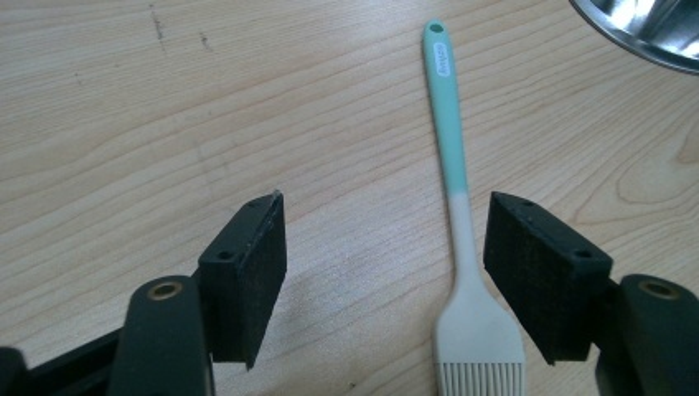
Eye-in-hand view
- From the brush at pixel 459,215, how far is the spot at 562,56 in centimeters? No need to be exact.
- 12cm
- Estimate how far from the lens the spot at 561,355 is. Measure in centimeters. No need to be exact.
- 7cm
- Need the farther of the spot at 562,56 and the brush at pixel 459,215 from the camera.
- the spot at 562,56
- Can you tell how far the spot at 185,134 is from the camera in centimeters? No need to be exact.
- 16cm
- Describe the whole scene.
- A basting brush with a teal and off-white handle lies on a light wooden surface between two black gripper fingers. Part of a shiny metal object with a curved rim is visible in the top right corner.
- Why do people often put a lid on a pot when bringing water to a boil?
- A lid traps heat and steam, so the water boils faster.
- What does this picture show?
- The picture shows a black gripper positioned over a teal and off-white basting brush on a wooden surface, with a curved metal object partly in view.
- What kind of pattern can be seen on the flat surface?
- The surface has a light wood grain pattern with thin, wavy lines.
